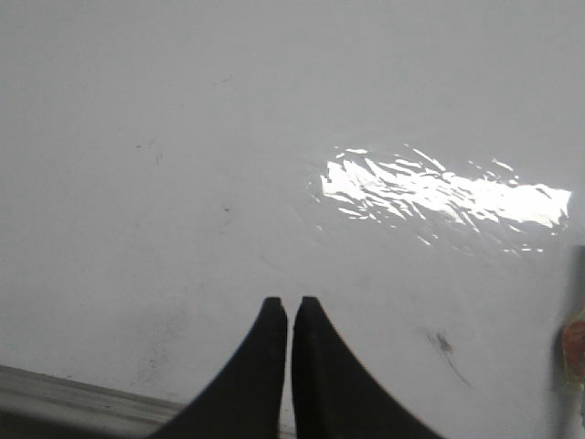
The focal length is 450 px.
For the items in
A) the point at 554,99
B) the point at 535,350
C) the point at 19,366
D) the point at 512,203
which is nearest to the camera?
the point at 19,366

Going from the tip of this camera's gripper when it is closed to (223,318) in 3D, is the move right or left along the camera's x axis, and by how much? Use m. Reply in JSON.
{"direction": "left", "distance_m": 0.037}

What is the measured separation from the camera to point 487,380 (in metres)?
0.240

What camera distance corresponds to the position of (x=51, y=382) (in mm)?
224

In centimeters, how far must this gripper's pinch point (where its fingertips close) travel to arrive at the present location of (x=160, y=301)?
14.6

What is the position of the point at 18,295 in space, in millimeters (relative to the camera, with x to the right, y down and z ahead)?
(-144, 50, 239)

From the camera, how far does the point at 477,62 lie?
317mm

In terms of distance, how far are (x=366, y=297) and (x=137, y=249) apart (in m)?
0.131

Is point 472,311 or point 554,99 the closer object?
point 472,311

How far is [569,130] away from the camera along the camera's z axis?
30.3 cm

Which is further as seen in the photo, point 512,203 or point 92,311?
point 512,203

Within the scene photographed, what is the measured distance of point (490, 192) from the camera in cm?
28.3

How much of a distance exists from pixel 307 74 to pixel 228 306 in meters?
0.161

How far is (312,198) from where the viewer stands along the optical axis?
0.894ft

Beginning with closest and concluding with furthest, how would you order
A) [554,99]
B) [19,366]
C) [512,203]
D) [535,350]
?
[19,366]
[535,350]
[512,203]
[554,99]

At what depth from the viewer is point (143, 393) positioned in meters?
0.225

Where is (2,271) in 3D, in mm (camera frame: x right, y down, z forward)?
(-155, 37, 243)

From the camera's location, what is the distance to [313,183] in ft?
0.907

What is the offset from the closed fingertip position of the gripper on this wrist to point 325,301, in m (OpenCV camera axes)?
(0.019, 0.022, 0.133)

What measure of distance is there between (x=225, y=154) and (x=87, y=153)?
0.082 m

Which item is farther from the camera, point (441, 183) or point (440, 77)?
point (440, 77)

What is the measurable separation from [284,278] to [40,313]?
128mm

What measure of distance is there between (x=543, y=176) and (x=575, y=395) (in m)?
0.129

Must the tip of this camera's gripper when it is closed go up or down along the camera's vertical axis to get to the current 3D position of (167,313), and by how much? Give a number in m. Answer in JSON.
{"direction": "down", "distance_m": 0.027}

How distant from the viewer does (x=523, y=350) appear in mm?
247

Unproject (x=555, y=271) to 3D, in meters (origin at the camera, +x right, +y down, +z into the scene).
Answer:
(0.153, 0.041, 0.266)

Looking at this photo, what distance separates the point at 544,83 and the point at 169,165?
259 millimetres
